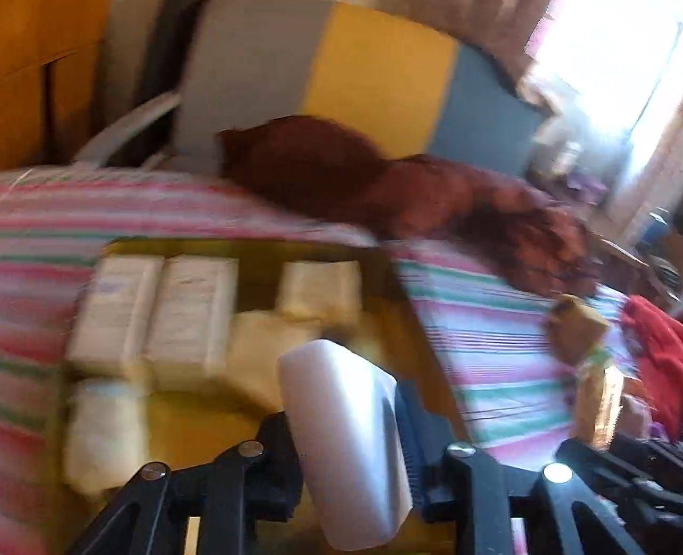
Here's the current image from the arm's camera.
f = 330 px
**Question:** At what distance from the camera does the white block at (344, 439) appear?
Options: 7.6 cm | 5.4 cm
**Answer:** 7.6 cm

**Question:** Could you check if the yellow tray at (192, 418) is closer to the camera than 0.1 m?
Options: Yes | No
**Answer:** No

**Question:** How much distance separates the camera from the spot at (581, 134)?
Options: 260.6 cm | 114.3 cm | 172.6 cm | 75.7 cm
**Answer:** 114.3 cm

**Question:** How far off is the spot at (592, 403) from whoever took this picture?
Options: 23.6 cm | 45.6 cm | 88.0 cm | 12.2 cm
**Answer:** 12.2 cm

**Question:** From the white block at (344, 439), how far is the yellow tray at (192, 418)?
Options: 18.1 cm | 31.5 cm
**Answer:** 18.1 cm

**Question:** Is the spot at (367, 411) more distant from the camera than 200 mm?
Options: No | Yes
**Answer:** No

